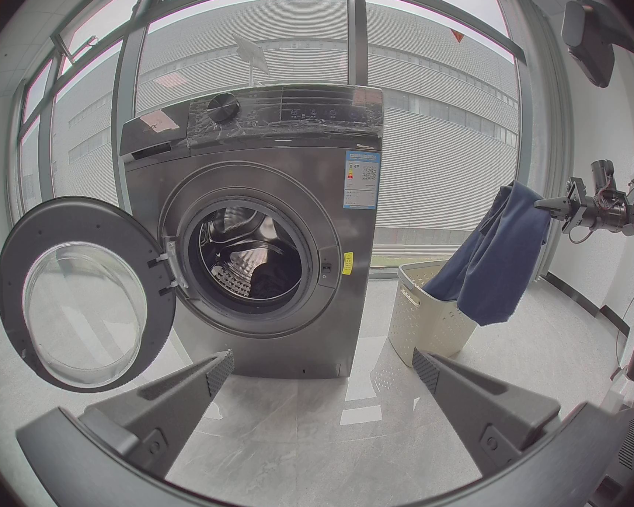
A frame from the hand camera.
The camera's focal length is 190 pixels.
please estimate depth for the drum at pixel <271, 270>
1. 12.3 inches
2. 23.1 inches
2.
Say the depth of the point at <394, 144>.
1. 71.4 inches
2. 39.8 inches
2.
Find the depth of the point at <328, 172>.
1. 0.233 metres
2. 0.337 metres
2.
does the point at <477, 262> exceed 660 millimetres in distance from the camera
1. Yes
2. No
2.
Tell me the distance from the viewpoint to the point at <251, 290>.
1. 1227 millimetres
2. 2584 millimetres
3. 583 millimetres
3.
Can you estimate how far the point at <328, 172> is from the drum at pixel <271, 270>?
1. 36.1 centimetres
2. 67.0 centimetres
1.
